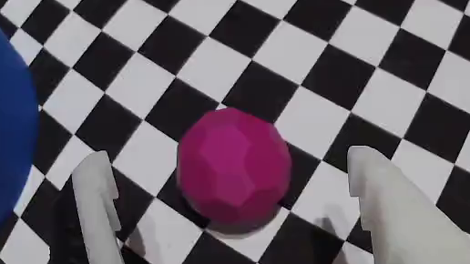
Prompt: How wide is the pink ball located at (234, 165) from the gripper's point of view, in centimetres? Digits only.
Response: 3.2

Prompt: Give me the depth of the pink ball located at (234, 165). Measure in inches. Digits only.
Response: 5.1

